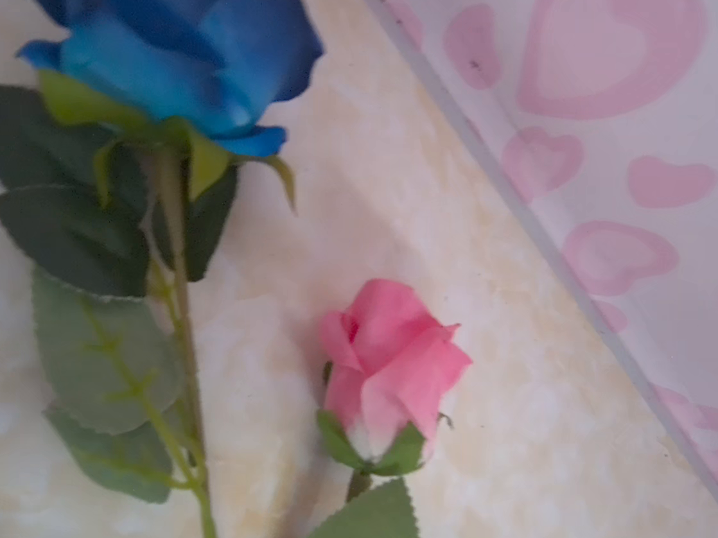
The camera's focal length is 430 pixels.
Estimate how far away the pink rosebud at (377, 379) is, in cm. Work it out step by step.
Actual size ≈ 4.6 cm
Edges: (350, 433), (419, 298)
Size in pixels = sqrt((419 - 350)^2 + (433 - 298)^2) = 152 px
Distance from the camera = focal length * actual size / size in pixels = 430 * 4.6 / 152 = 13.0 cm
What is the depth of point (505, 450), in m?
0.22
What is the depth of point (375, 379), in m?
0.13
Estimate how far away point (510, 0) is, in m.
0.20
